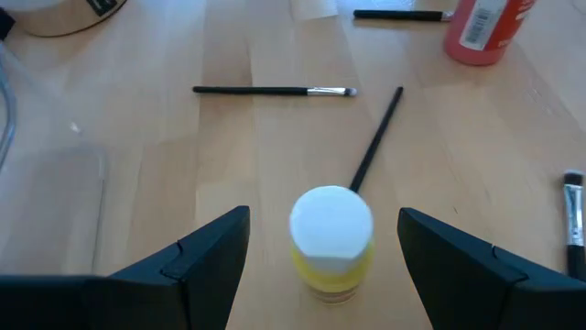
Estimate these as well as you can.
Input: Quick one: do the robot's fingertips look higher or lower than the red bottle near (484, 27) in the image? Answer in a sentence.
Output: In the image, the robot's fingertips appear lower than the red bottle near (484, 27).
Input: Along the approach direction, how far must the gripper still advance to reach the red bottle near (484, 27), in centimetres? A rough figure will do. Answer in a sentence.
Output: The approach depth from the fingertips to the red bottle near (484, 27) is about 14 centimetres.
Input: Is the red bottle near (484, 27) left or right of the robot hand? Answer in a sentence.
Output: The lateral correction needed for the red bottle near (484, 27) is to the right.
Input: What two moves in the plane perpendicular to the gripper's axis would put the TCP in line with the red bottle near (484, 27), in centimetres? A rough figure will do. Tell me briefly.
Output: Go 13 centimetres right and 8 centimetres up.
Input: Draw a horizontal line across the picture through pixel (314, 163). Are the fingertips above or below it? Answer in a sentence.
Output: In the picture, the fingertips are below pixel (314, 163).
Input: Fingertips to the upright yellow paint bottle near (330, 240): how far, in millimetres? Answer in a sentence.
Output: The gap from the gripper tips to the upright yellow paint bottle near (330, 240) is around 18 millimetres.
